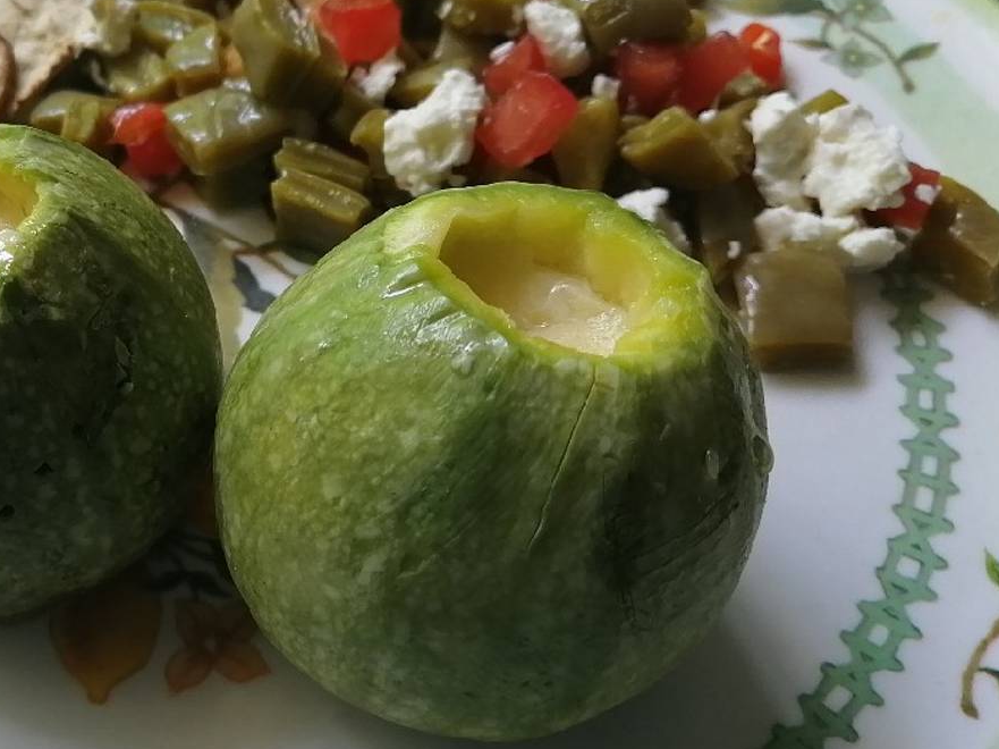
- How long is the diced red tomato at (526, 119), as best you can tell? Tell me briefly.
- around 0.7 in
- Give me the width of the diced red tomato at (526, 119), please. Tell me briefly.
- Somewhere near 0.5 in.
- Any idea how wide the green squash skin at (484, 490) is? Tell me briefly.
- Just about 2.6 in.
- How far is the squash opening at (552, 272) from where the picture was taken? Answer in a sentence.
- It's about 9.6 in away.
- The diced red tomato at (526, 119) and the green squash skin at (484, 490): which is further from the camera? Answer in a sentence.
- That would be the diced red tomato.
